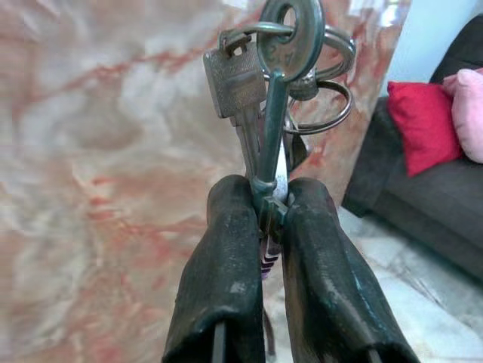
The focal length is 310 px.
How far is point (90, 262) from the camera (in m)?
0.356
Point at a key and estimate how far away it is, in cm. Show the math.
Position in the image: (235, 76)
Opposite edges: (227, 48), (257, 162)
Span in pixels = √((257 - 227)² + (162 - 48)²) = 118 px
Actual span ≈ 3.3 cm
Depth = focal length × actual span / span in pixels = 310 × 3.3 / 118 = 8.7 cm
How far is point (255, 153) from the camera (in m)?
0.090
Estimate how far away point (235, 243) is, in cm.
6.5
